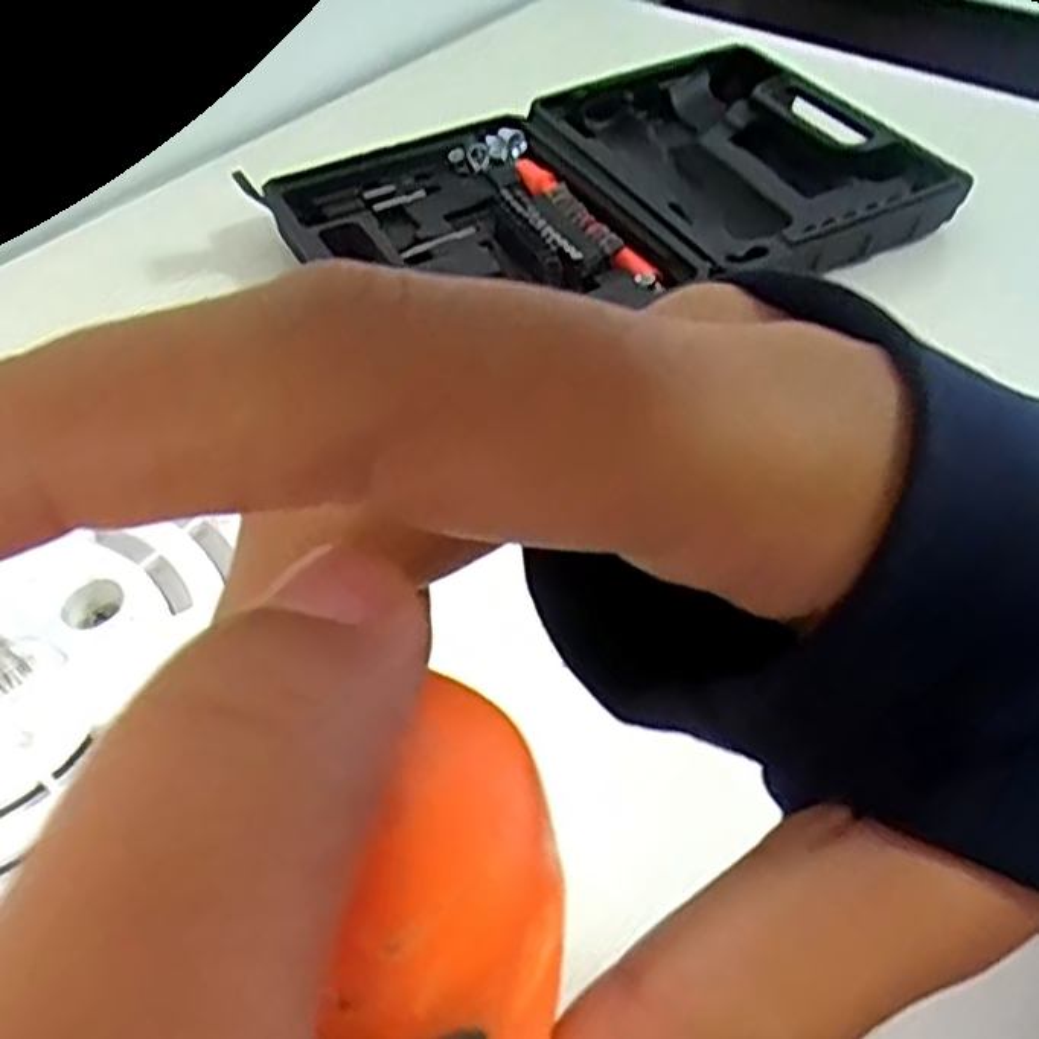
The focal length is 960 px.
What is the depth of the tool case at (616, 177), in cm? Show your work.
Opposite edges: (261, 200), (971, 182)
True span ≈ 40.5 cm
Span in the image = sqrt((971 - 261)^2 + (200 - 182)^2) = 710 px
Distance = focal length * true span / span in the image = 960 * 40.5 / 710 = 54.8 cm
